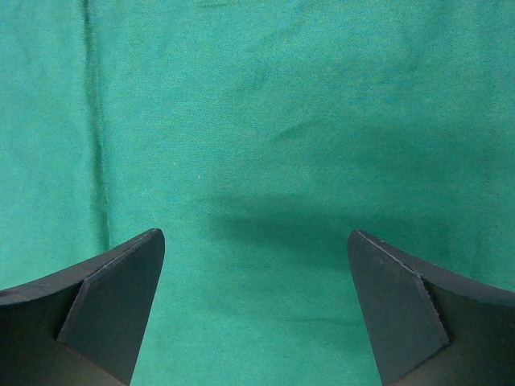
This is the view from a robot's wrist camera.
Q: Tell me how far into the scene the cloth at (256, 129) sits, measured from the camera.
A: approximately 17.9 cm
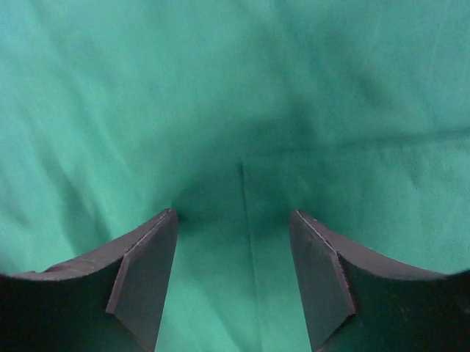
Q: Tell me how far into the scene the cloth at (232, 113) sits, measured from the camera.
A: approximately 13.5 cm
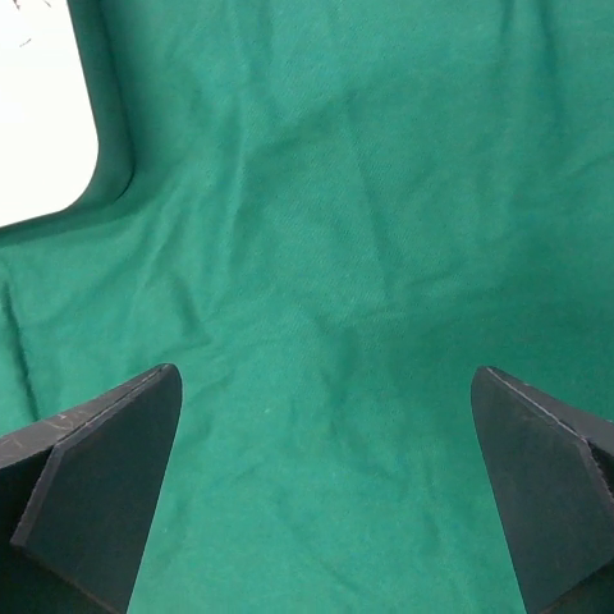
Q: Tell me how far into the scene the cloth at (384, 198) sits, measured from the camera.
A: approximately 24.7 cm
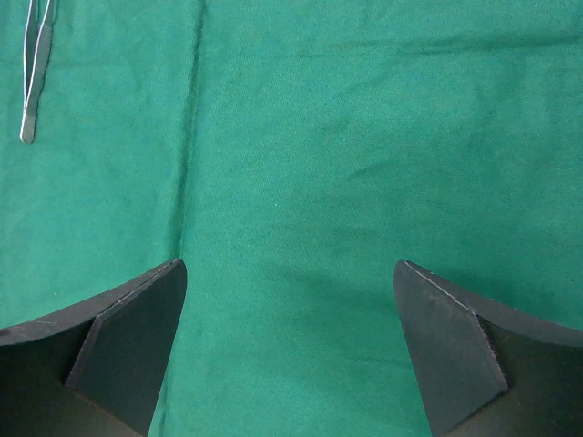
Q: Tell me how far into the scene the cloth at (296, 146) sits, measured from the camera.
A: approximately 22.6 cm
